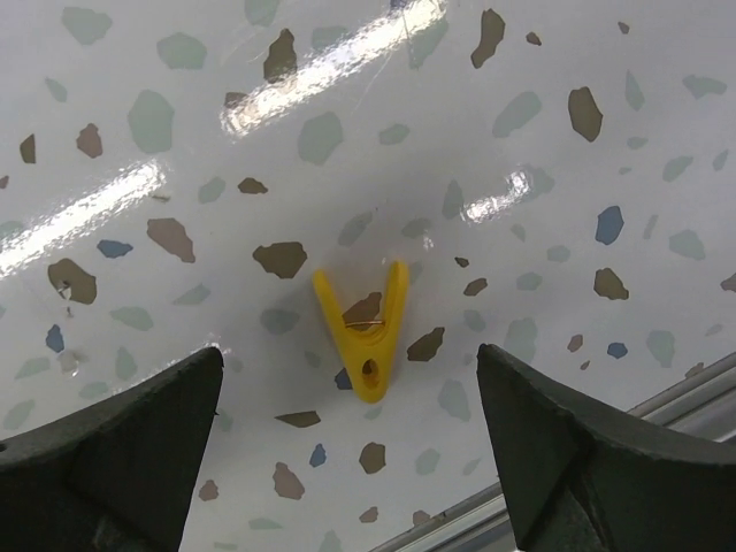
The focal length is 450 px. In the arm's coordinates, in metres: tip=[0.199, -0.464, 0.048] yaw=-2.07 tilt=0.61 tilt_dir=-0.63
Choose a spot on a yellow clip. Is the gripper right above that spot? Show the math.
Yellow clip: pixel (366, 351)
Going straight down, the gripper lands at: (347, 327)
Offset right in the picture ≈ 0.007 m
Offset up in the picture ≈ -0.009 m
Picture right, in the arm's axes = (cos(yaw), sin(yaw)) = (cos(-2.07), sin(-2.07)) = (-0.479, -0.878)
Picture up, in the arm's axes = (-sin(yaw), cos(yaw)) = (0.878, -0.479)
Move = offset right * picture right + offset up * picture up = 0.007 * (-0.479, -0.878) + (-0.009) * (0.878, -0.479) = (-0.011, -0.002) m
New position = tip + move = (0.199, -0.464) + (-0.011, -0.002) = (0.188, -0.466) m
Distance to move = sqrt((-0.011)^2 + (-0.002)^2) = 0.011 m
Lined up (within 0.02 m)? 0.011 < 0.02, so yes
